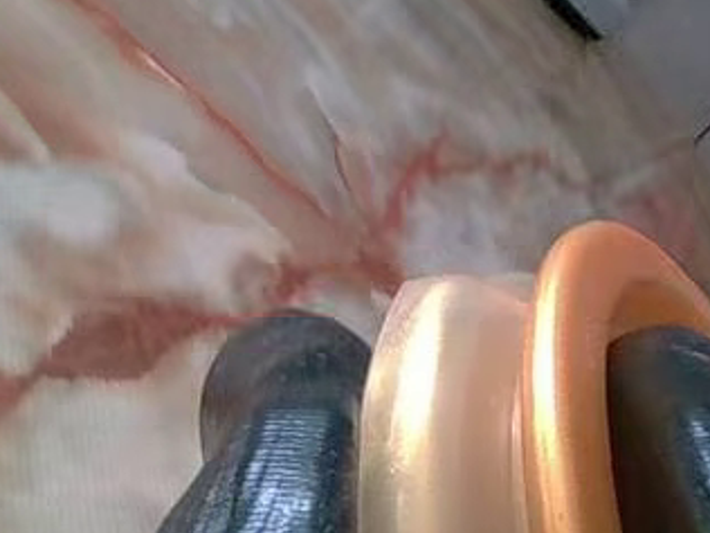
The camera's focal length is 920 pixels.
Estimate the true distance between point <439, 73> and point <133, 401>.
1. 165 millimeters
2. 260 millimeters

2

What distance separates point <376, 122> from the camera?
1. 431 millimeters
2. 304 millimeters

2

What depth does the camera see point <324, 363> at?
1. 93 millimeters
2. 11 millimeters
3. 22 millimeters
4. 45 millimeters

1

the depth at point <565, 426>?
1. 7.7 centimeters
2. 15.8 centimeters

1

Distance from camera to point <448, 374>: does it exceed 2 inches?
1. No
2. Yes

2

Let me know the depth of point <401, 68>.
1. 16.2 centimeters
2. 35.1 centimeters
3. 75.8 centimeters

2

